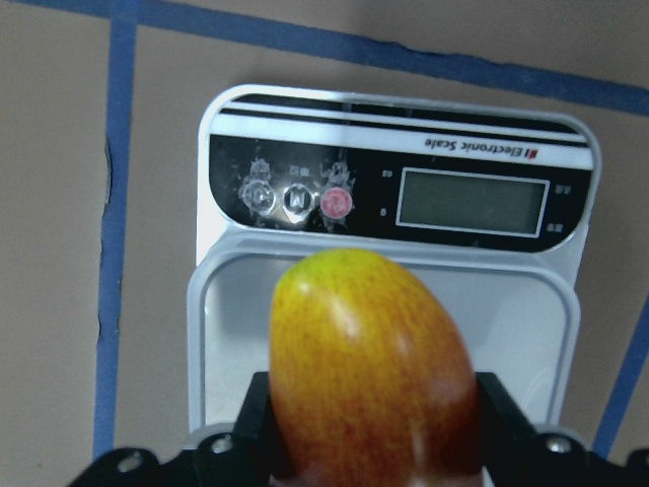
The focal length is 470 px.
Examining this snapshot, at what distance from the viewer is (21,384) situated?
22.3 cm

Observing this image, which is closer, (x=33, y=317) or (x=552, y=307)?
(x=552, y=307)

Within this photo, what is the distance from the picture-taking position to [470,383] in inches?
5.16

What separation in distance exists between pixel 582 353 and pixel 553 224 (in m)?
0.08

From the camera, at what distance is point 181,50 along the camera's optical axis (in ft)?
0.59

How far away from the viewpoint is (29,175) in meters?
0.19

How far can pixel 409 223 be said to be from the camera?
17.8cm

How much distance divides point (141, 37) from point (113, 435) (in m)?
0.18

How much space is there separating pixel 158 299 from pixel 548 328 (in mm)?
163

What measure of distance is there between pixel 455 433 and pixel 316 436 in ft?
0.12

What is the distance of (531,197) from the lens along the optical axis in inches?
6.94

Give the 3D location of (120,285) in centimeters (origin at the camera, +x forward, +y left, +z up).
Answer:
(20.9, 9.4, -1.9)

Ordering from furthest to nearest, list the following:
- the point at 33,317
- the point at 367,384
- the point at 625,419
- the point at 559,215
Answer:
1. the point at 625,419
2. the point at 33,317
3. the point at 559,215
4. the point at 367,384

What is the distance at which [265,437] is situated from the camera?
116 millimetres

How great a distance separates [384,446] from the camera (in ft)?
0.38

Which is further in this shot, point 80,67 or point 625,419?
point 625,419

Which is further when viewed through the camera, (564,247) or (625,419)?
(625,419)

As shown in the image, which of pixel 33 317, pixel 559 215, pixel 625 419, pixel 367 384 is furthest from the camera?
pixel 625 419

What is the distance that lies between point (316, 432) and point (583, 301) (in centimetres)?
15.1

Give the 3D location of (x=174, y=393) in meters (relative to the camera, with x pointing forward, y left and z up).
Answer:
(0.225, 0.075, -0.072)

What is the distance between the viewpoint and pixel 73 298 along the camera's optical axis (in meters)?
0.21

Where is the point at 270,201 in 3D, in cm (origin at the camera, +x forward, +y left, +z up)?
(17.7, 2.3, 1.5)

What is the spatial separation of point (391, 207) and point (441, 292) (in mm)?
37
